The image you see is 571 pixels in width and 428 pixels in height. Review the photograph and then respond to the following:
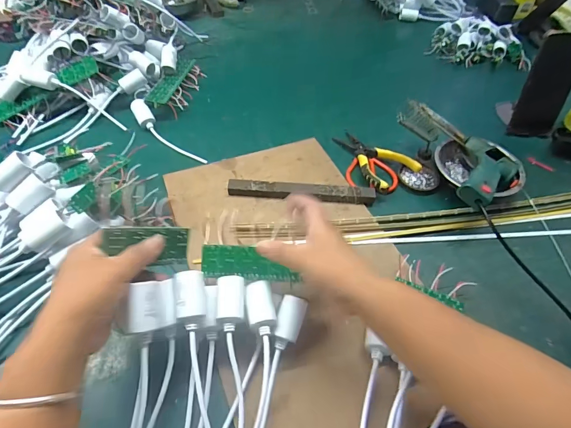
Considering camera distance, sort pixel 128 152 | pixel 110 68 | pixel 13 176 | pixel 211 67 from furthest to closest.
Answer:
pixel 211 67
pixel 110 68
pixel 128 152
pixel 13 176

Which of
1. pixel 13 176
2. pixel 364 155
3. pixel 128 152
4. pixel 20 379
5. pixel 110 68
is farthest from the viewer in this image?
pixel 110 68

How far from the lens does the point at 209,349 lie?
346mm

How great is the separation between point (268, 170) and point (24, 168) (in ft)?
1.023

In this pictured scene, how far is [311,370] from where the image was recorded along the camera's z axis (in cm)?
37.2

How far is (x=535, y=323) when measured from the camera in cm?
39.4

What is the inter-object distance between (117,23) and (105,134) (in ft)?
0.694

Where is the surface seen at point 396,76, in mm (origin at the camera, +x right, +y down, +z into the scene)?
(237, -294, 743)

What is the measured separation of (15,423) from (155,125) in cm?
47.5

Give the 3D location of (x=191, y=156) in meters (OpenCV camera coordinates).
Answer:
(-0.153, -0.094, 0.565)

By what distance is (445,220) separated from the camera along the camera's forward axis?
0.500 meters

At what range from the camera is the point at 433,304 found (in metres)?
0.270

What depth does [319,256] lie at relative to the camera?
1.055 feet

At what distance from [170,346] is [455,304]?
31.3 centimetres

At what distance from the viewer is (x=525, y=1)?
0.853 metres

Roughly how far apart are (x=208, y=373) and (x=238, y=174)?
0.296 m

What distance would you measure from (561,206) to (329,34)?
23.82 inches

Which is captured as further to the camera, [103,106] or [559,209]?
[103,106]

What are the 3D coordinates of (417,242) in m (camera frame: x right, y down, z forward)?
(0.184, 0.039, 0.481)

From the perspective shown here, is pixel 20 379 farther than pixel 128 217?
No

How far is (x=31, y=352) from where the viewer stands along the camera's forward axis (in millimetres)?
248

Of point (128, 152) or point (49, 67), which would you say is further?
point (49, 67)

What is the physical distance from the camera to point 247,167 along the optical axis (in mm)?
549
